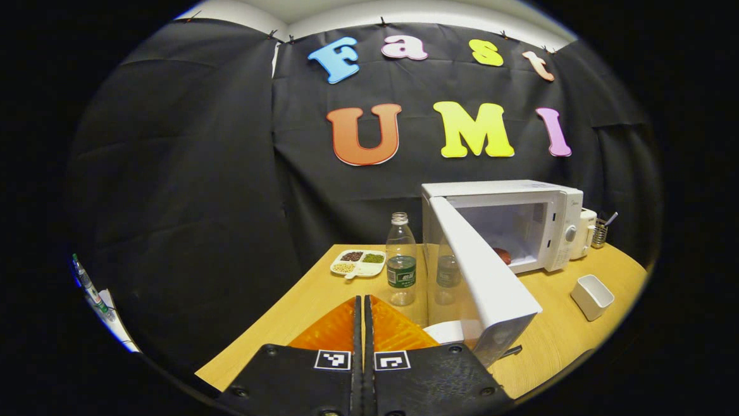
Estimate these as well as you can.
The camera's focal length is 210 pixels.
the spot at (265, 142) vs the spot at (229, 221) closest	The spot at (229, 221).
the spot at (486, 96) depth estimate	66.0 centimeters.
depth reading for the spot at (480, 290)	9.1 centimeters.
